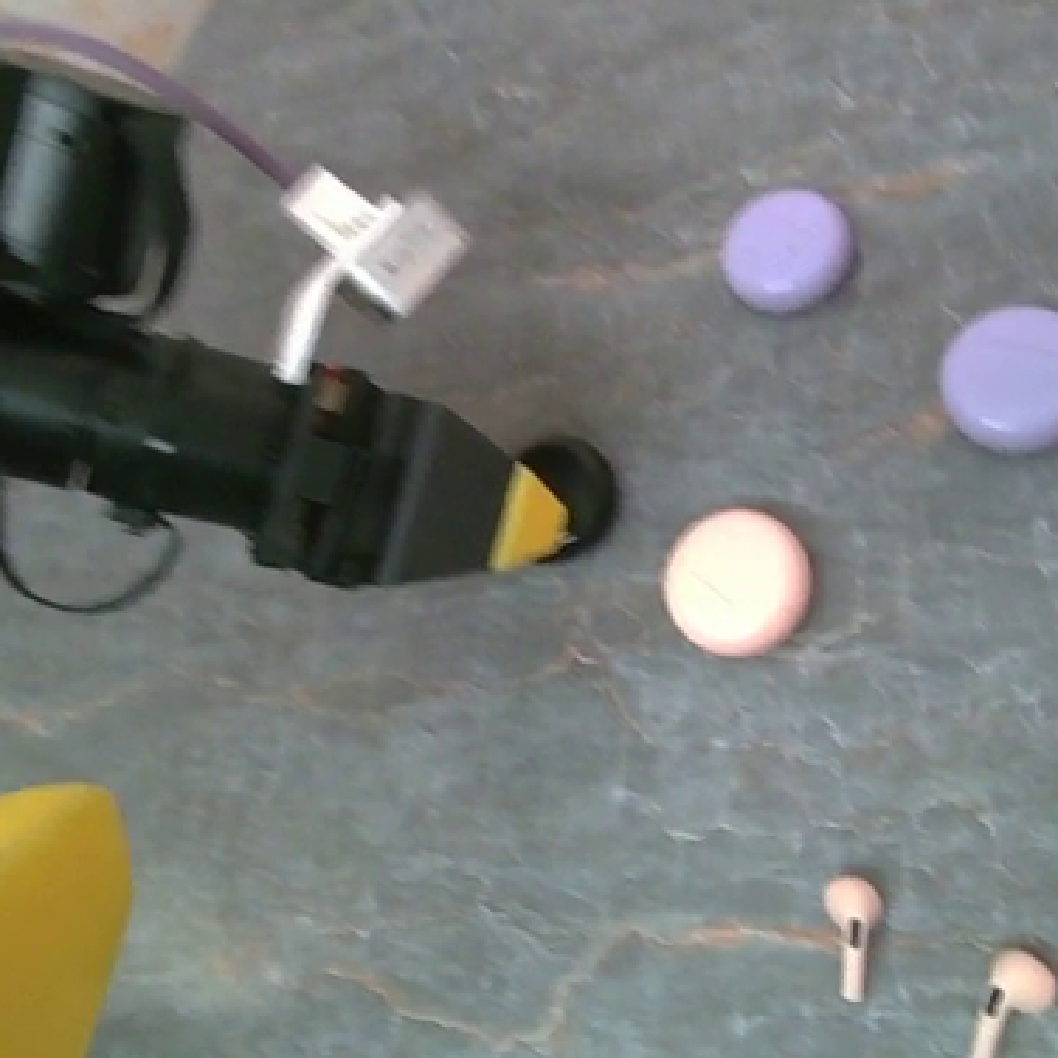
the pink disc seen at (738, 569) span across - 49 mm.
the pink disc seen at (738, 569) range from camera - 363 mm.
